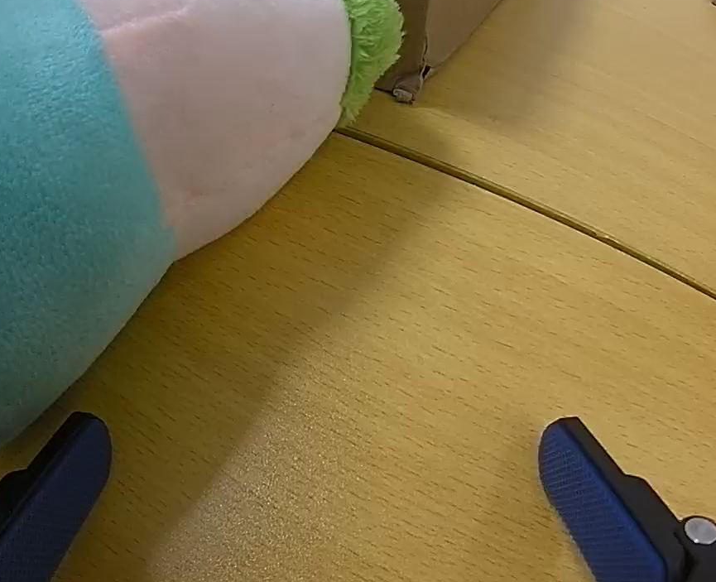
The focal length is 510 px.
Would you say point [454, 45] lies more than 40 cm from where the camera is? no
